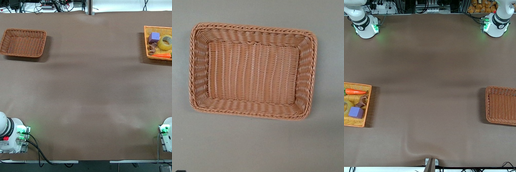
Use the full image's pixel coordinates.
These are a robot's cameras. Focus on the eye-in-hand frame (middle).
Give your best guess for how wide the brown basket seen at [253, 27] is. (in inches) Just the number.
9.7
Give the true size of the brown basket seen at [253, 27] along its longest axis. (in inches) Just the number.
13.7
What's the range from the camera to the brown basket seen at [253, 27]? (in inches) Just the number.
20.7
